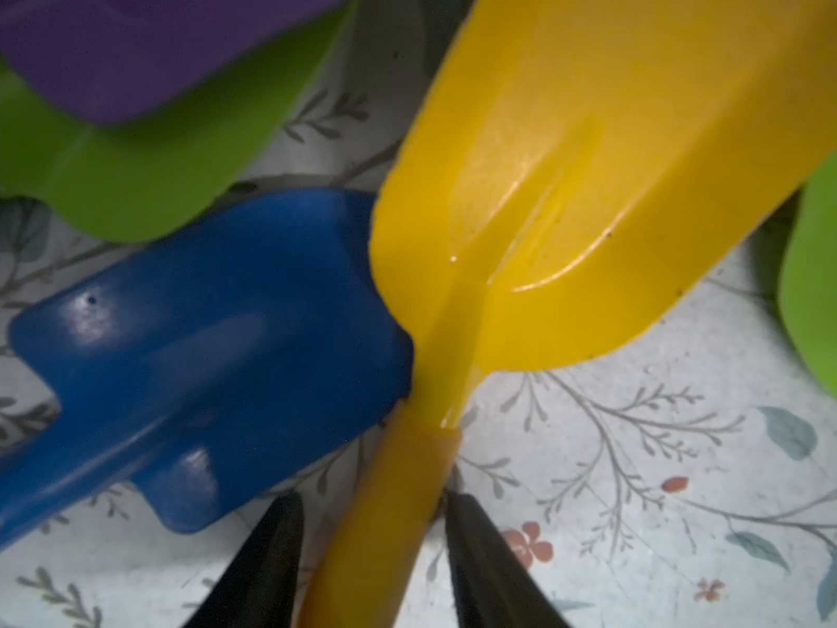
Q: How far forward, along the gripper's axis, is the yellow shovel at [549, 189] from the tips of the jaws?
A: roughly 0.6 centimetres
Q: In the gripper's frame, where vertically is the yellow shovel at [549, 189] compared with the gripper's line of pointing?
A: up: 7.8 centimetres
Q: In order to align with the yellow shovel at [549, 189], should the arm translate left or right?
A: right
Q: What's the planar correction from the current tool axis to the blue shovel at [222, 338]?
A: left: 3.2 centimetres, up: 4.9 centimetres
Q: Work out how far the blue shovel at [222, 338] is from the camera's viewpoint.
A: roughly 7.7 centimetres
